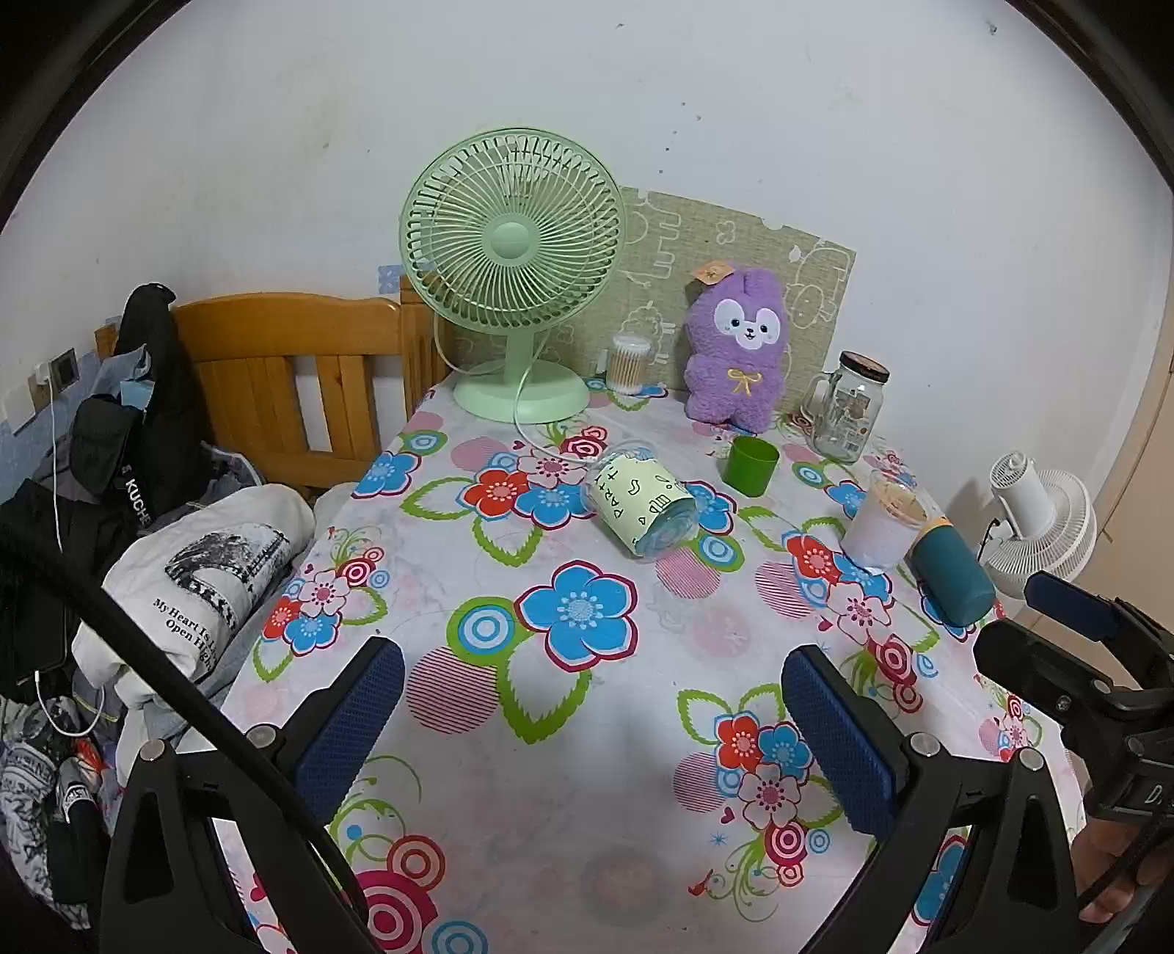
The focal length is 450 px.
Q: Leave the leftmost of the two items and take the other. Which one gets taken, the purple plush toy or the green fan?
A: The purple plush toy
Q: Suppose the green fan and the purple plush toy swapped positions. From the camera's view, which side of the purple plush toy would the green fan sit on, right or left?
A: Right
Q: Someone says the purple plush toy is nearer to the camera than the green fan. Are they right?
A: No
